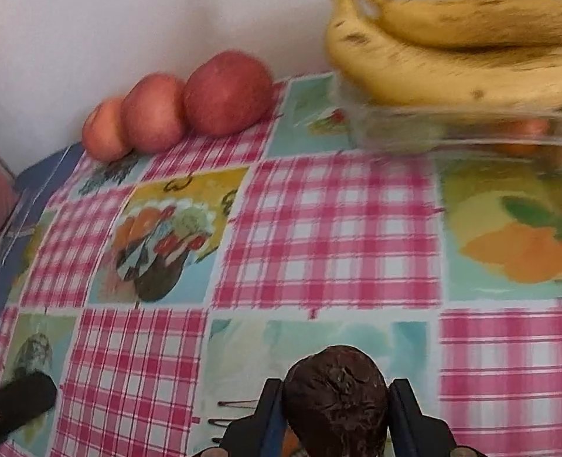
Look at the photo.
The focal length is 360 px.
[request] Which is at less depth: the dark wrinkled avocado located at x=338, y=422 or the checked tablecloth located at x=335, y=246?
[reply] The dark wrinkled avocado
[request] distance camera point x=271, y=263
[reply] 20 cm
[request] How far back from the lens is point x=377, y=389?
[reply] 10 cm
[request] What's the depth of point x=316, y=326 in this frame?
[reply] 17 cm
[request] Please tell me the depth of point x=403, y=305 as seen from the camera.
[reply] 16 cm
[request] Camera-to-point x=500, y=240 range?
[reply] 16 cm
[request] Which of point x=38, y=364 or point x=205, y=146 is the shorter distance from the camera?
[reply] Point x=38, y=364
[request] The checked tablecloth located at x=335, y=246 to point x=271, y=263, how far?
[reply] 4 cm
